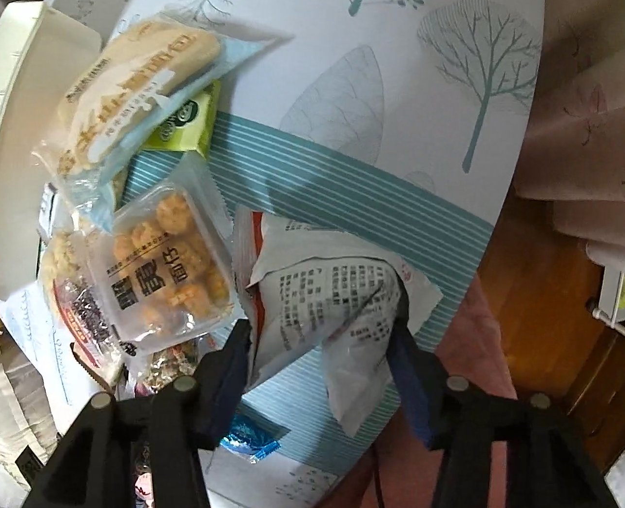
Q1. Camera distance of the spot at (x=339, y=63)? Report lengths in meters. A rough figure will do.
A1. 0.15 m.

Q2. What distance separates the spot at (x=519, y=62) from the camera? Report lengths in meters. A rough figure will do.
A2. 0.13 m.

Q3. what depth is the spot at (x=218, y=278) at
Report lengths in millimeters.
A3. 153 mm.

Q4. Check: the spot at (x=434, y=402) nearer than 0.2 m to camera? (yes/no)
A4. Yes.

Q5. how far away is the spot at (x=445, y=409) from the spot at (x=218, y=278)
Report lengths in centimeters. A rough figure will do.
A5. 12 cm.

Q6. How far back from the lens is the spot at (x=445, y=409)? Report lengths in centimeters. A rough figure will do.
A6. 7 cm.

